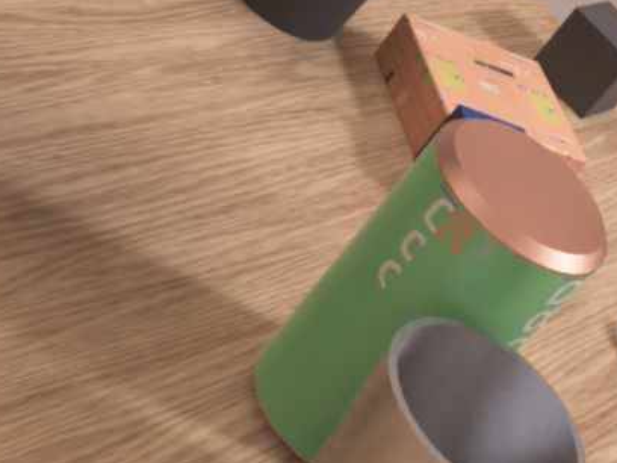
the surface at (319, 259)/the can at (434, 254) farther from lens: The surface at (319, 259).
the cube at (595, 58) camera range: 797 mm.
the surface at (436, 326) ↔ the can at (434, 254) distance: 22 mm.
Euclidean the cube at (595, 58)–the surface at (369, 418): 444 mm.
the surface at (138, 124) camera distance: 576 mm.
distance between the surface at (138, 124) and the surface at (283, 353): 137 mm.
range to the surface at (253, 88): 643 mm.
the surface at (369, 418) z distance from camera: 403 mm.
